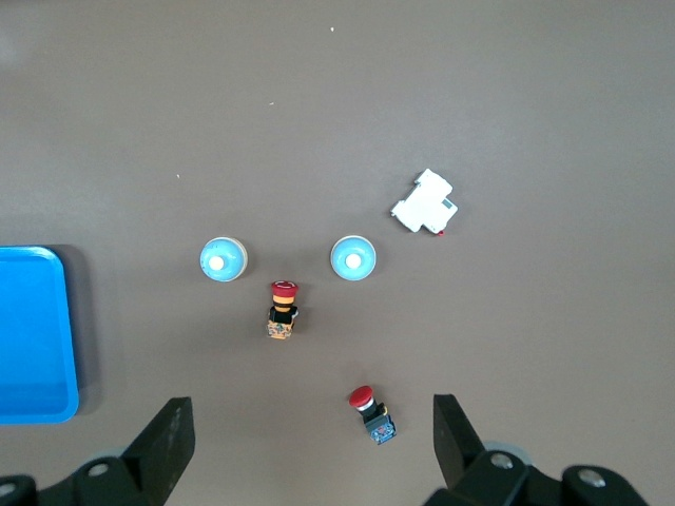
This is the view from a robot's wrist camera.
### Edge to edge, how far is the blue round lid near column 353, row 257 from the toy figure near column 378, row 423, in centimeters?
16.3 centimeters

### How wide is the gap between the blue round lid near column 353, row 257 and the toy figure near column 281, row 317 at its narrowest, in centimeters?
5.6 centimeters

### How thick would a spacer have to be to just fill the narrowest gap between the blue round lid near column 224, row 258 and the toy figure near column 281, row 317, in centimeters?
4.3 centimeters

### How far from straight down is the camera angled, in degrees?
7°

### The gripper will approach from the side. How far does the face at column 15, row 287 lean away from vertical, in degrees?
89°

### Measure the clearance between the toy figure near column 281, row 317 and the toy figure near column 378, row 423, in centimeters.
12.5 centimeters

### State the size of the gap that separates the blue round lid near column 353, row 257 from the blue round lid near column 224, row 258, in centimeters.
12.0 centimeters

